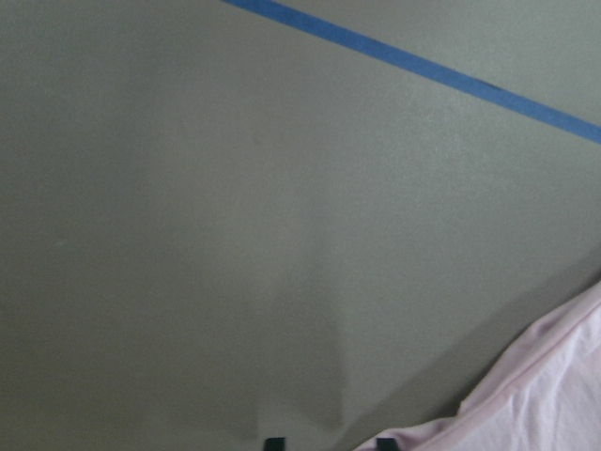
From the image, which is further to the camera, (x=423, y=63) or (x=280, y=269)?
(x=423, y=63)

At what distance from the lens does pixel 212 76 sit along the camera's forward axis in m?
0.19

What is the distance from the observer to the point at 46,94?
0.568 ft

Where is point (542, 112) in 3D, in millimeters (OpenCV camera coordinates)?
(119, -57, 216)

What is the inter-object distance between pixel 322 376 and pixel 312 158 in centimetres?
9.1

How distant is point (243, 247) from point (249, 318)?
0.094ft

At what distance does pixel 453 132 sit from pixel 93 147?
0.16 metres

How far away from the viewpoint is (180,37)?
18.6 cm

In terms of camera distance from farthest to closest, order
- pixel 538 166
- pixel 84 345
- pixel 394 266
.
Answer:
1. pixel 538 166
2. pixel 394 266
3. pixel 84 345

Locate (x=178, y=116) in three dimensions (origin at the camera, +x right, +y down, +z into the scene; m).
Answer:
(-0.051, -0.046, 0.181)

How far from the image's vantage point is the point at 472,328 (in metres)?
0.19

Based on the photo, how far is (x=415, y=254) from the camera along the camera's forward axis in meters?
0.19

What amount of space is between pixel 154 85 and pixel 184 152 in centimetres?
3.1

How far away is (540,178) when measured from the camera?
8.22 inches

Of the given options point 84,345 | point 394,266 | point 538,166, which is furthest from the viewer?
point 538,166

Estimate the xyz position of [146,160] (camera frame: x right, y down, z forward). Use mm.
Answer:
(-62, -27, 176)

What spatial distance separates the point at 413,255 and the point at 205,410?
0.347 feet

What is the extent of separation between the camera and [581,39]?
0.23m

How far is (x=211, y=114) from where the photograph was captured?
0.18m

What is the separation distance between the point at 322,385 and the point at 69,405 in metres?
0.09

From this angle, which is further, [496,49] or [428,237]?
[496,49]

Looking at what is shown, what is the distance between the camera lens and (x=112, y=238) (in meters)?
0.17
